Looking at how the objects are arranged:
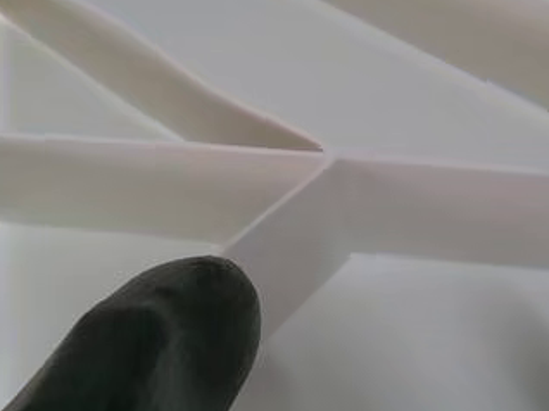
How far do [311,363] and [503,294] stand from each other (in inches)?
1.66

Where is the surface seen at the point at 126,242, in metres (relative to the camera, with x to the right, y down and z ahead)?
(-0.032, 0.008, 0.160)

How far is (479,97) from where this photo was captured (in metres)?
0.174

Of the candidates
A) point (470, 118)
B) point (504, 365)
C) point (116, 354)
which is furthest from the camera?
point (470, 118)

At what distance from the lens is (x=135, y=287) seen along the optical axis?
0.085 m

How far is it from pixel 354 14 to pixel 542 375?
115 millimetres

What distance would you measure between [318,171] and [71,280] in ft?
0.189

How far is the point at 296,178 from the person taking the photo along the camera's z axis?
14.6 cm

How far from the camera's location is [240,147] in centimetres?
14.7

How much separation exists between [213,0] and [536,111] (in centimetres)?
9.9

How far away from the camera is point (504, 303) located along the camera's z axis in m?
0.139

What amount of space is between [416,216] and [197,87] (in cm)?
6.3

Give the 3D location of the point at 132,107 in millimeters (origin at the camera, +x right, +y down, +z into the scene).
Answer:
(-35, -24, 185)

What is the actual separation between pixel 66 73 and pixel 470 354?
12.8 cm

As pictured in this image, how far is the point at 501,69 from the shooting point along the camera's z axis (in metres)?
0.174

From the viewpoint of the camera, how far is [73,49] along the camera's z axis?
7.69 inches

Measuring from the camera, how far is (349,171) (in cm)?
14.4

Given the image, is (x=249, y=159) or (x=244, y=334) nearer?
(x=244, y=334)

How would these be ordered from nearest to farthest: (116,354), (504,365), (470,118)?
1. (116,354)
2. (504,365)
3. (470,118)

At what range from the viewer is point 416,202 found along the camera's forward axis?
5.64 inches

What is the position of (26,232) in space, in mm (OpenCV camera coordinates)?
(-54, 6, 165)

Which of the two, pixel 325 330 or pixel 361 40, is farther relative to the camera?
pixel 361 40

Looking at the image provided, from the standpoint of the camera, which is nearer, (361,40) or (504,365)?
(504,365)
